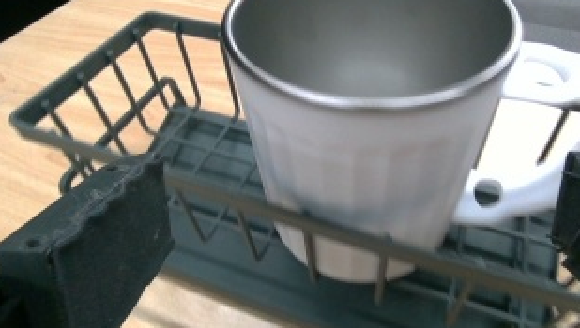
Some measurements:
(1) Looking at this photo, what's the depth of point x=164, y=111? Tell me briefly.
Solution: 13 inches.
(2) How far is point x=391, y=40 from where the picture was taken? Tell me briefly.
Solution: The camera is 6 inches from point x=391, y=40.
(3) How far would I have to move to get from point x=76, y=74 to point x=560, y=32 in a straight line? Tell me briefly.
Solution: Somewhere around 70 inches.
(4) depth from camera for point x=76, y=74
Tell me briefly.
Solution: Somewhere near 7 inches.
